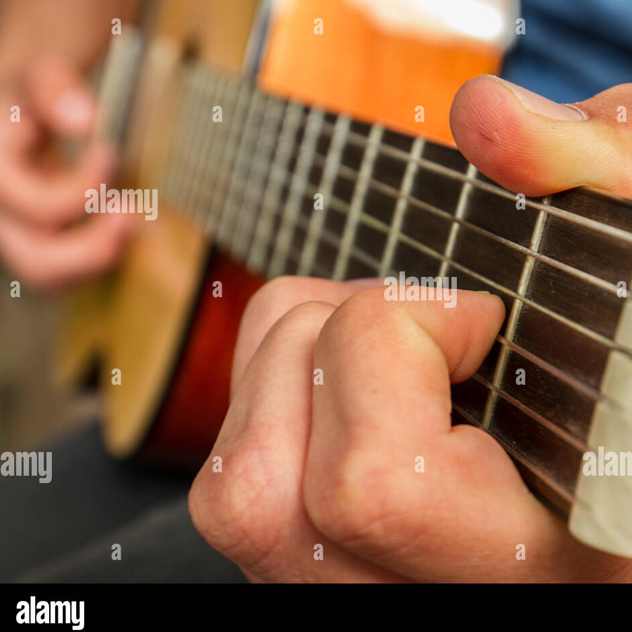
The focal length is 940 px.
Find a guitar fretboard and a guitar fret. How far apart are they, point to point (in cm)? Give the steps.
Guitar fretboard: at (416, 231), depth ≈ 26.8 cm
Guitar fret: at (515, 316), depth ≈ 22.3 cm
Gap in the image plane ≈ 3.4 cm
Depth gap = 26.8 - 22.3 = 4.5 cm
Distance = √(gap in the image plane² + depth gap²) = √(3.4² + 4.5²) = 5.6 cm
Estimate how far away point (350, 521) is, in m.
0.203
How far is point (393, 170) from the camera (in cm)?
28.3
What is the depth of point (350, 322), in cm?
21.6
